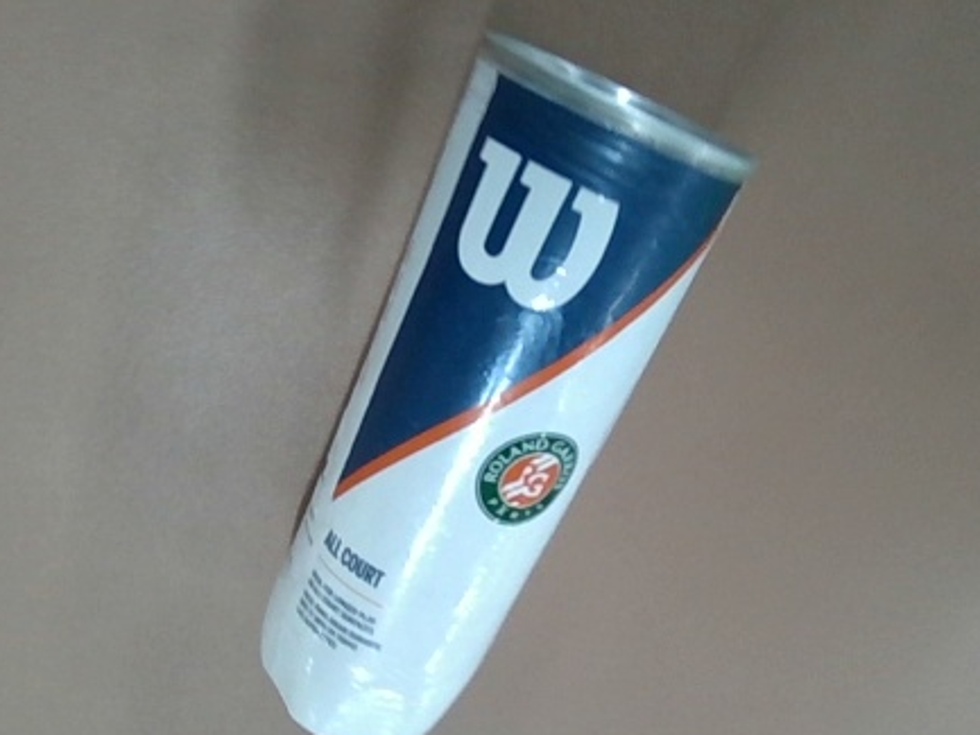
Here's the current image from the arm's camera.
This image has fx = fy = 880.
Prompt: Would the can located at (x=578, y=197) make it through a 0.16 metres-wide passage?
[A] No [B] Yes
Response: B

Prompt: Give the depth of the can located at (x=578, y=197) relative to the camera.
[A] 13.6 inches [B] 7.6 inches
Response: B

